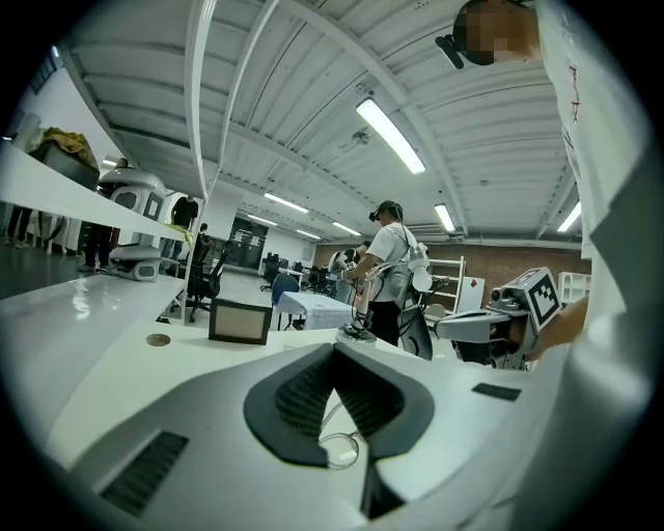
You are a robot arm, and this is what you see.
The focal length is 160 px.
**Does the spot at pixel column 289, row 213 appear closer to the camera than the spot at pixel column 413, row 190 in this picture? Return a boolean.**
False

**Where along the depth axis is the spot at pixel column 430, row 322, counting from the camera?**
Its depth is about 3.30 m.

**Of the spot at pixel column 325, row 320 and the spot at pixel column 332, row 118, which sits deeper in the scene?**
The spot at pixel column 332, row 118 is deeper.

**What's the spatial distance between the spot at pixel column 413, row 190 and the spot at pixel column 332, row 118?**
My estimate is 2.01 m.

